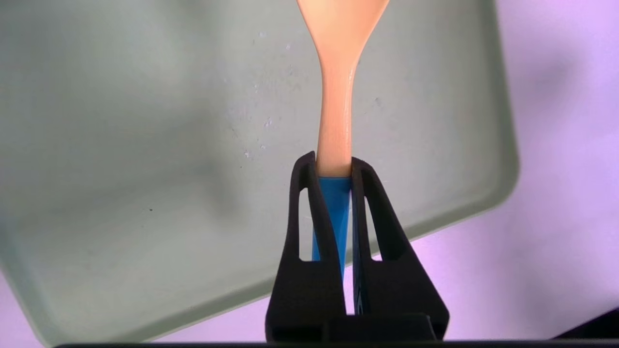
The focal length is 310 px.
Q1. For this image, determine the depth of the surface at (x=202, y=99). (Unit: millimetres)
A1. 215

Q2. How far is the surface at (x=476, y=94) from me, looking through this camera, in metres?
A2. 0.261

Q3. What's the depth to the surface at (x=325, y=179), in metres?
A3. 0.120

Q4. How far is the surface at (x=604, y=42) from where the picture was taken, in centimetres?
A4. 28.5

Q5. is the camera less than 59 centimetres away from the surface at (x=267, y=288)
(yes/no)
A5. Yes.

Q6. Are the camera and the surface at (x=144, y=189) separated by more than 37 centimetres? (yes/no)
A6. No.

